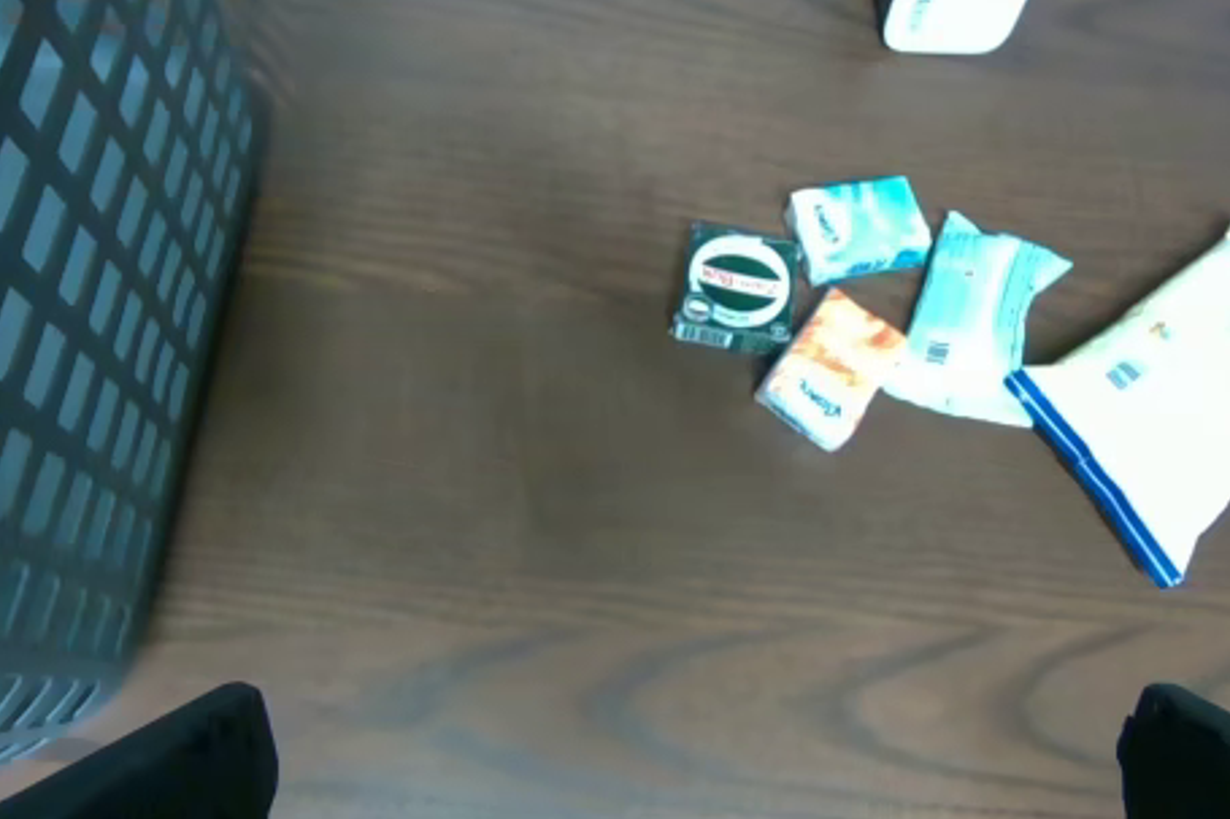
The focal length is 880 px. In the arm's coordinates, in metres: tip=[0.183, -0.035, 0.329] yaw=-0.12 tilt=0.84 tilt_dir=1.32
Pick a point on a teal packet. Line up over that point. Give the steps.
Teal packet: pixel (742, 277)
Where the gripper would land: (579, 759)
Offset right in the image: about 0.074 m
Offset up in the image: about 0.249 m
Image right, in the arm's axes = (cos(yaw), sin(yaw)) = (cos(-0.12), sin(-0.12)) = (0.993, -0.120)
Image up, in the arm's axes = (-sin(yaw), cos(yaw)) = (0.120, 0.993)
Move = offset right * image right + offset up * image up = 0.074 * (0.993, -0.120) + 0.249 * (0.120, 0.993) = (0.103, 0.238) m
Goal = tip + move = (0.183, -0.035) + (0.103, 0.238) = (0.286, 0.203) m
Distance to move = sqrt(0.103^2 + 0.238^2) = 0.259 m
Lined up before moving (within 0.02 m)? 0.259 >= 0.02, so no
